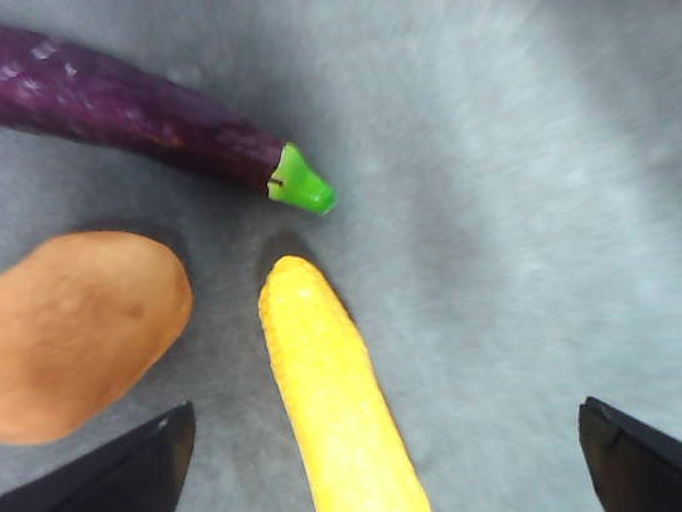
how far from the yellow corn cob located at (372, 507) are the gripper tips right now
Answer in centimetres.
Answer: Something like 9 centimetres.
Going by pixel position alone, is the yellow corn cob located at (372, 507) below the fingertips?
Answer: Yes.
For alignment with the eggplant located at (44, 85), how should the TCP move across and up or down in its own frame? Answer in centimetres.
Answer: It's 13 centimetres left and 7 centimetres up in the gripper's frame.
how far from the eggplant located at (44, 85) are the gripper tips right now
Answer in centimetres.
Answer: Something like 20 centimetres.
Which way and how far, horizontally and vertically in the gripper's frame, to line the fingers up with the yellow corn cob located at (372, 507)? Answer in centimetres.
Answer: Go 1 centimetre left and 7 centimetres down.
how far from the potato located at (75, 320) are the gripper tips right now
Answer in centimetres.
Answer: Something like 12 centimetres.
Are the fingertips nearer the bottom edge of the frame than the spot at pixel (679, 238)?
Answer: Yes.
